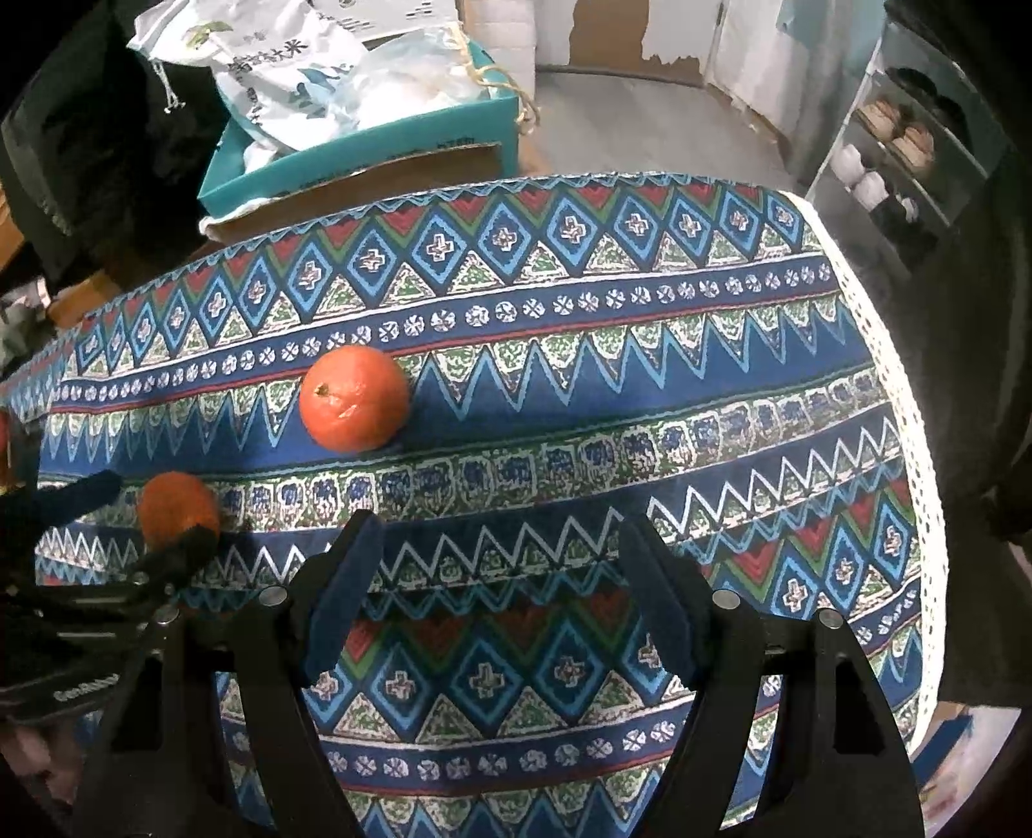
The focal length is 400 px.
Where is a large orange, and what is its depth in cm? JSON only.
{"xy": [353, 403], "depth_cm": 14.3}
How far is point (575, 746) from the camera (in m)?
0.123
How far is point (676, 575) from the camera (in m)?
0.081
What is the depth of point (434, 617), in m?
0.151
